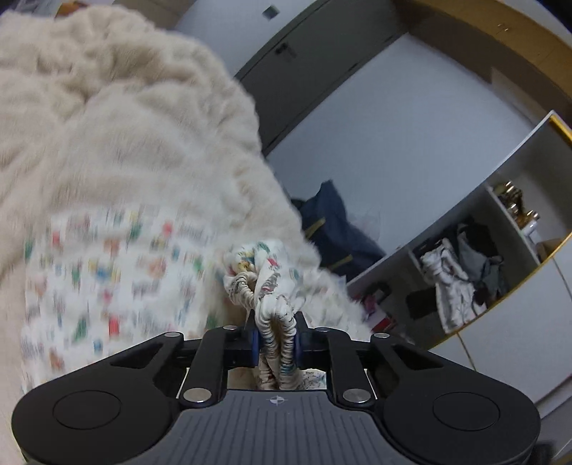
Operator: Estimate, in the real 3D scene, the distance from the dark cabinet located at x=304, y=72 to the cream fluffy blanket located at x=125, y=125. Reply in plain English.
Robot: Close to 1.94 m.
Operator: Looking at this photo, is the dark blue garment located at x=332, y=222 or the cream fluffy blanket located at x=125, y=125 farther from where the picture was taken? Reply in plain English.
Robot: I think the dark blue garment.
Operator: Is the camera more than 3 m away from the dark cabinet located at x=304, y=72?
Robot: No.
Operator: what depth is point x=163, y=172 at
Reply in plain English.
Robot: I'd estimate 0.30 m.
